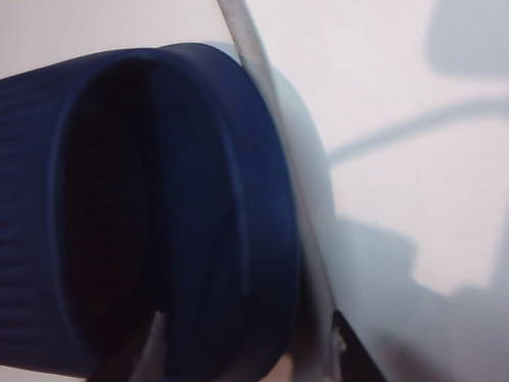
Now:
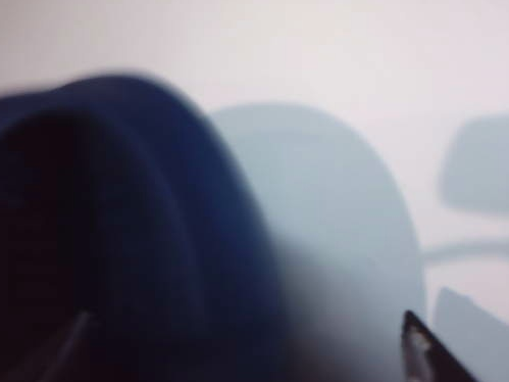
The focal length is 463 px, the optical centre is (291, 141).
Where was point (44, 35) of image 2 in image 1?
out of view
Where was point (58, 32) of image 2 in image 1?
out of view
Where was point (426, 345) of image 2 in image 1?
on the gripper
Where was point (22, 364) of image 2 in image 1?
on the gripper
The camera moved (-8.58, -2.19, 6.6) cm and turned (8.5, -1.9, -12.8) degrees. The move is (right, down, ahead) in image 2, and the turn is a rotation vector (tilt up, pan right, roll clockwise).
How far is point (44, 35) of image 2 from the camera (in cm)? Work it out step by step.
In image 1: out of view, so can't triangulate
Estimated depth ≈ 39.0 cm
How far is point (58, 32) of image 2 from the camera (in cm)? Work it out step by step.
In image 1: out of view, so can't triangulate
Estimated depth ≈ 36.9 cm
